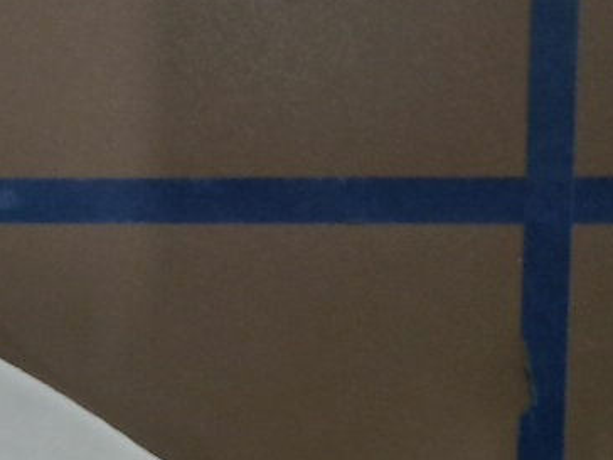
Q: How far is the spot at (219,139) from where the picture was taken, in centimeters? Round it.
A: 17
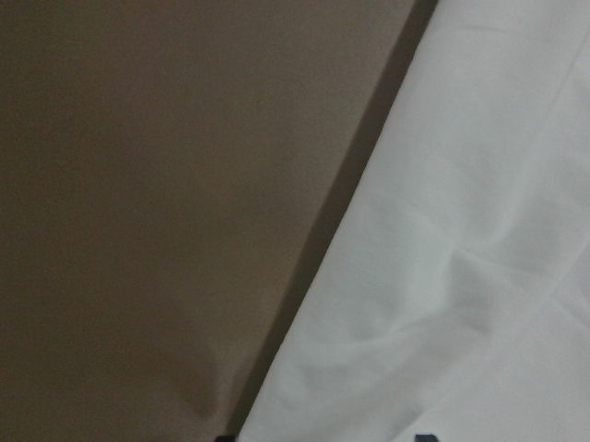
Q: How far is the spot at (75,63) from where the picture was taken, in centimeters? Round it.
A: 14
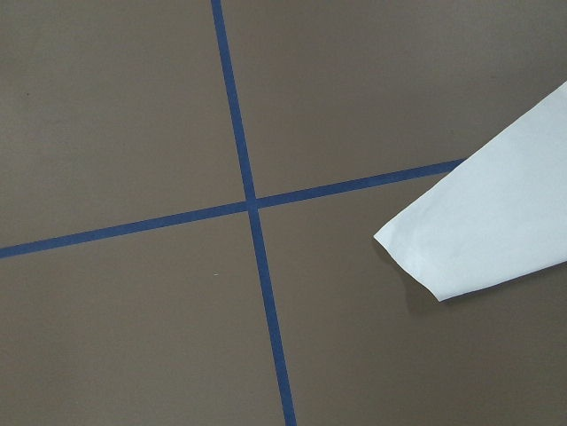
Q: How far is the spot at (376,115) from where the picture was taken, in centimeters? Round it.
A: 41
